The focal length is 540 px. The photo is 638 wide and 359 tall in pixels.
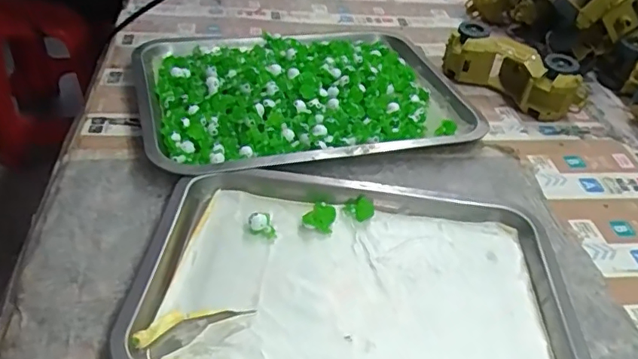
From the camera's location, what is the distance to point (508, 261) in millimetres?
444

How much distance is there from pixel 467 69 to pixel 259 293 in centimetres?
40.4

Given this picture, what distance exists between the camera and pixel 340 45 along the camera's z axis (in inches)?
26.56

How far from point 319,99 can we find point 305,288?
237 millimetres

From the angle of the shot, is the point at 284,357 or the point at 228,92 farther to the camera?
the point at 228,92

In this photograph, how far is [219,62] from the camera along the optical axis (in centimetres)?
59.8

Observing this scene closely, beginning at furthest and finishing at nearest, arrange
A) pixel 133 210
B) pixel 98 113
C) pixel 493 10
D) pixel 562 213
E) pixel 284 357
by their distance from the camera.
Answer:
pixel 493 10 > pixel 98 113 > pixel 562 213 > pixel 133 210 > pixel 284 357

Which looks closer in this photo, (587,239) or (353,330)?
(353,330)

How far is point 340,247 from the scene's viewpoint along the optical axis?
1.449 ft

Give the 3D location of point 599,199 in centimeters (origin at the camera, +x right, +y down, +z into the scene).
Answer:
(27.0, 1.9, 52.1)

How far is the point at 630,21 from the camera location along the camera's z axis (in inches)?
26.49

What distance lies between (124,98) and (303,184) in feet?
0.801

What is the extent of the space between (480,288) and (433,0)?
0.592 m

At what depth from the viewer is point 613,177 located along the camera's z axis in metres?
0.548

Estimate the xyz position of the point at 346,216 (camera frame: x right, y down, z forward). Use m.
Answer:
(0.023, 0.032, 0.467)

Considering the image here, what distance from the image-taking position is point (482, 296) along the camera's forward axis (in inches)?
16.40

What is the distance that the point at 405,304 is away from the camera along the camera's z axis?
407 mm

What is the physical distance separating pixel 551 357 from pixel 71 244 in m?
0.363

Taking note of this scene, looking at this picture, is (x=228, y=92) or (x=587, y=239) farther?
(x=228, y=92)

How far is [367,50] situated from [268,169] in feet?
0.874

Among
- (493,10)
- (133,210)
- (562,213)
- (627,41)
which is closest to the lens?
(133,210)

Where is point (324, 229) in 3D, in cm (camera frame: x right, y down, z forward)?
(0.4, 4.2, 45.1)

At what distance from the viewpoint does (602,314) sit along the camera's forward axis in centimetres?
41.4
